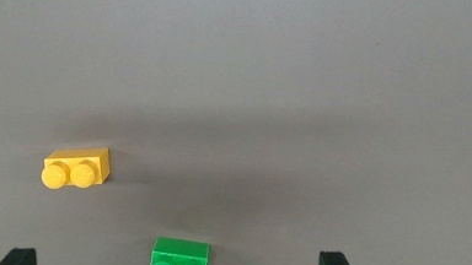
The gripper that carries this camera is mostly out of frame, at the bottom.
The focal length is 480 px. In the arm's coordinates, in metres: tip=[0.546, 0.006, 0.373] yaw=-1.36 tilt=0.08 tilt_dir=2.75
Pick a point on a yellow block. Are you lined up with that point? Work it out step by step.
Yellow block: at (81, 168)
Where the gripper would land: (217, 84)
Error right in the picture ≈ -0.143 m
Error up in the picture ≈ -0.080 m
Picture right, in the arm's axes = (cos(yaw), sin(yaw)) = (cos(-1.36), sin(-1.36)) = (0.209, -0.978)
Picture up, in the arm's axes = (-sin(yaw), cos(yaw)) = (0.978, 0.209)
Move = error right × picture right + error up × picture up = -0.143 × (0.209, -0.978) + (-0.080) × (0.978, 0.209) = (-0.108, 0.123) m
New position = tip + move = (0.546, 0.006) + (-0.108, 0.123) = (0.438, 0.129) m
Distance to move = √((-0.108)² + 0.123²) = 0.164 m
Lined up (within 0.02 m)? 0.164 ≥ 0.02, so no
